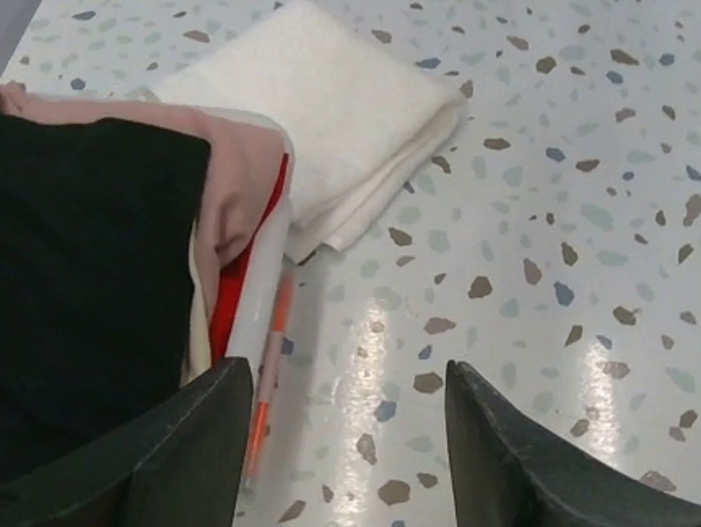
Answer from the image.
Would you say the point at [422, 365] is behind the point at [80, 503], depth-wise, from the camera's view? Reply YES or NO.
YES
Would you say the point at [363, 409] is behind the point at [64, 217], depth-wise, from the camera's view? Reply YES or NO.
YES
Would you say the point at [134, 344] is behind the point at [381, 153], depth-wise, from the camera's view? Reply YES or NO.
NO
the point at [600, 365] further than 200 mm from cam
Reply YES or NO.
YES
How far would I have to move to get from the point at [363, 409] to the point at [80, 503] in a straight line (millimeters)?
338
How long would a straight line from the point at [381, 153] to the point at [600, 365] be (millimeters)?
212
How far does the point at [64, 217] sit from the point at [422, 365] (millimeters)?
228
